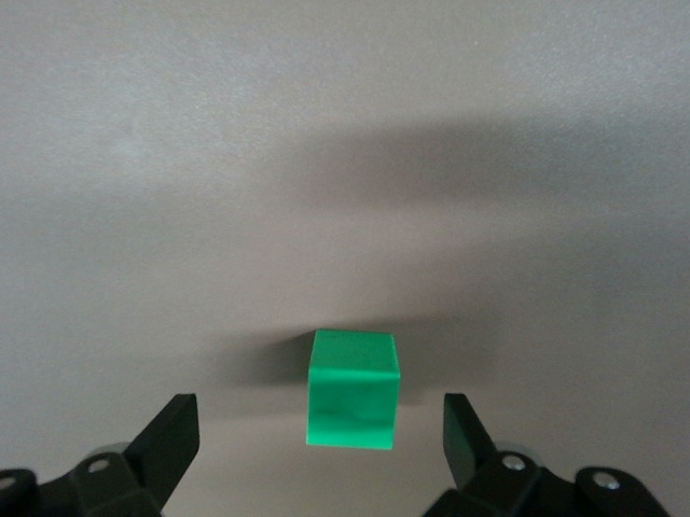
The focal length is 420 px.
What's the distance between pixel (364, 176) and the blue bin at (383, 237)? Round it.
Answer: The camera can't see the blue bin from here.
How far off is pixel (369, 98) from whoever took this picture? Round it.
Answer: The camera's distance to pixel (369, 98) comes out to 17 centimetres.
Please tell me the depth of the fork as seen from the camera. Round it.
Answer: I'd need a view that shows the fork, and this one doesn't.
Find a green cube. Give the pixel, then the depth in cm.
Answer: (353, 388), 16 centimetres
